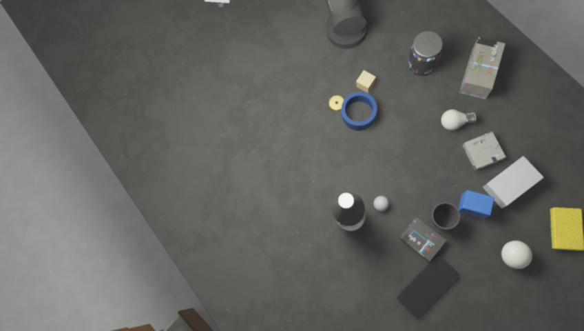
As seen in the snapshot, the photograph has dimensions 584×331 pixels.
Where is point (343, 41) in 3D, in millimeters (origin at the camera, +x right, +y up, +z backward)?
(147, 354, -1322)

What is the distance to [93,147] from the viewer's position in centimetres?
219.2

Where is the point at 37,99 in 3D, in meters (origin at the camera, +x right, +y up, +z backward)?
(-1.268, 0.328, -2.301)

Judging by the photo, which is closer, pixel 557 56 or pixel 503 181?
pixel 503 181

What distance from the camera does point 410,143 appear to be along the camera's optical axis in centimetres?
126.1

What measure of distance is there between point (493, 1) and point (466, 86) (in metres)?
1.069

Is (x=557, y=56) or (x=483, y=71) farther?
(x=557, y=56)

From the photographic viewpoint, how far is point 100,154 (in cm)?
217.8

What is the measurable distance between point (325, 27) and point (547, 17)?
1.196m

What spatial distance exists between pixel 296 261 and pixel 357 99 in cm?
47.7

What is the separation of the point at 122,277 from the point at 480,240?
1516 millimetres

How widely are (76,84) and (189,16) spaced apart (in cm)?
41.9

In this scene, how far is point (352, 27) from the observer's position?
1.258 metres

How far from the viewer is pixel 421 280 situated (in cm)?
116.9

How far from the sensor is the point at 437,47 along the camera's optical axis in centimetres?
118.4

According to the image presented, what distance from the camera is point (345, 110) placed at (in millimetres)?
1287

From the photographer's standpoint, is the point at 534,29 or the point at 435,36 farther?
the point at 534,29

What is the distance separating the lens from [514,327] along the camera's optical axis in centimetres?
112.0

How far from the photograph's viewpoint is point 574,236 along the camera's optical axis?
44.13 inches

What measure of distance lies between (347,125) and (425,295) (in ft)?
1.607

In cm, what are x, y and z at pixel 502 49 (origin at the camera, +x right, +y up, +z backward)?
(54.8, 30.2, -120.2)
